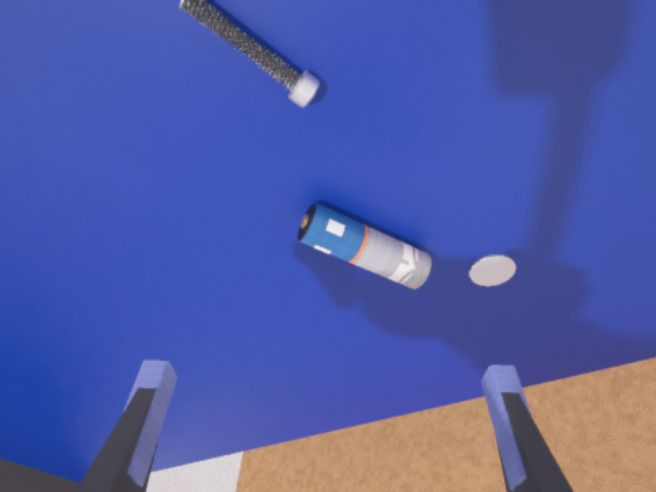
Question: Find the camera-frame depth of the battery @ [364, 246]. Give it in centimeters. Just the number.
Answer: 20.1

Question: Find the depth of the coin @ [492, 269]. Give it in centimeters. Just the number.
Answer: 23.1

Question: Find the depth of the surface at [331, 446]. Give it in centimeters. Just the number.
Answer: 74.3

